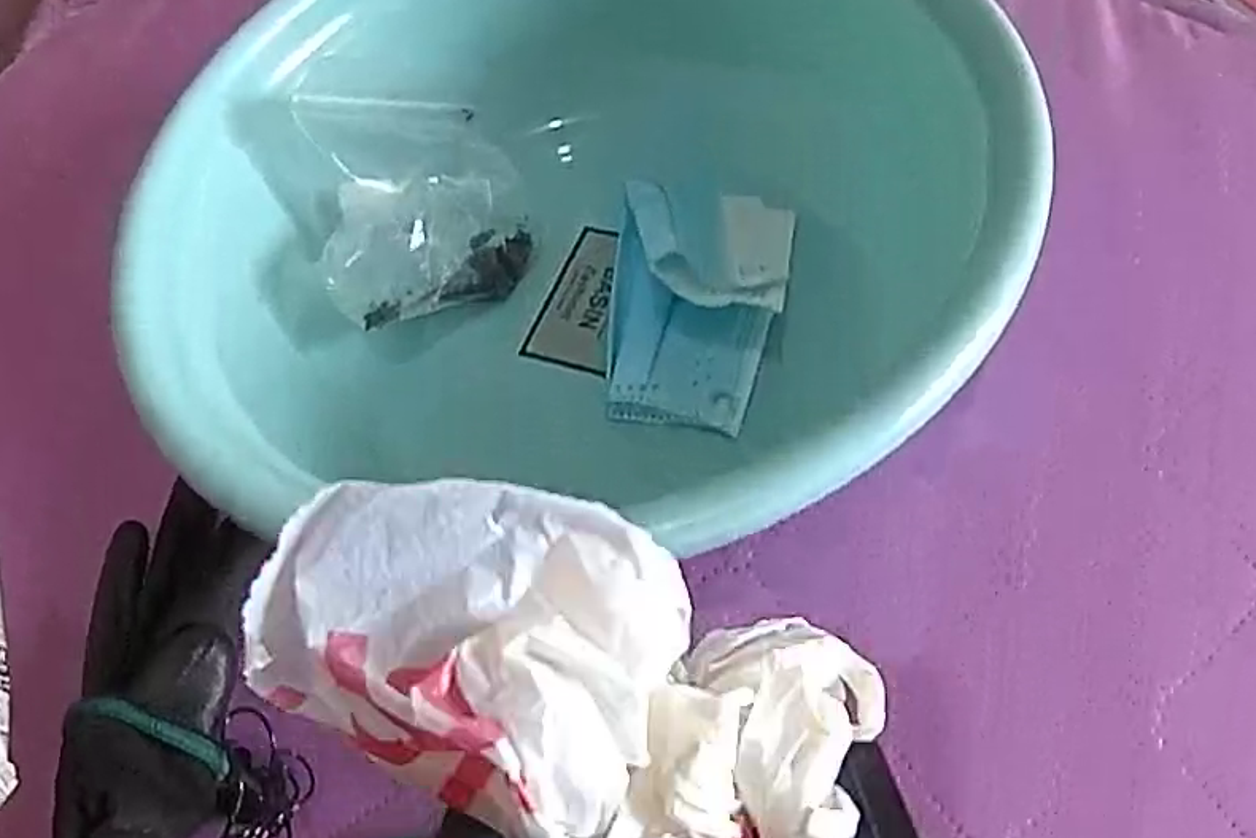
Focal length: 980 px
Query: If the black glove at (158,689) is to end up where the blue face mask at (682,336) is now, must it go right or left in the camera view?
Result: right
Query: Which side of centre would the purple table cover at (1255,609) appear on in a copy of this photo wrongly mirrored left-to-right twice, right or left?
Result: right
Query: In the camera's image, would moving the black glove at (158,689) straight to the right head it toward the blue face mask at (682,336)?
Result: yes
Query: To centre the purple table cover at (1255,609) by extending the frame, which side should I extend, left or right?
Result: right
